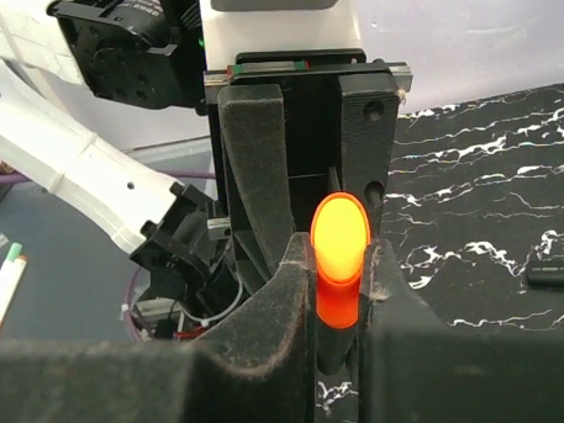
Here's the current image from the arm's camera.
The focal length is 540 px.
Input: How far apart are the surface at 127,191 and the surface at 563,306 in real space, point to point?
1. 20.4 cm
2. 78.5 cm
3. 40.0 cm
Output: 3. 40.0 cm
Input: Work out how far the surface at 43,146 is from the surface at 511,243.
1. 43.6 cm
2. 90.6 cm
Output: 1. 43.6 cm
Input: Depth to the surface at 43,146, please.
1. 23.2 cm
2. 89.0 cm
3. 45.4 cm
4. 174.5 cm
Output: 3. 45.4 cm
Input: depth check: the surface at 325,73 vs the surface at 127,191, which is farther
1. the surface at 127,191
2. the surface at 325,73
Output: 1. the surface at 127,191
